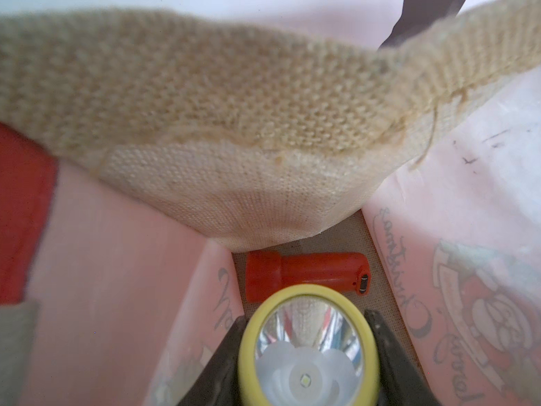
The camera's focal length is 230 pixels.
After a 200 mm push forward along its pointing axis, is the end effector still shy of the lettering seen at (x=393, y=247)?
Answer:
No
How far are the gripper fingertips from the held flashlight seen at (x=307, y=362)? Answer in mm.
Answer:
Something like 22 mm.
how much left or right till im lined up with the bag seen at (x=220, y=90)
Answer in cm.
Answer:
Close to 1.6 cm left.
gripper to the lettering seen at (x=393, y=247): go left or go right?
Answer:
For the lettering seen at (x=393, y=247), it's right.
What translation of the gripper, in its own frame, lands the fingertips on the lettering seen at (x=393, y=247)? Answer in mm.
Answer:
You'd move 92 mm right, 58 mm down and 125 mm forward.
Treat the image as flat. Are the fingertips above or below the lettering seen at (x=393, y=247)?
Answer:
In the image, the fingertips are below the lettering seen at (x=393, y=247).
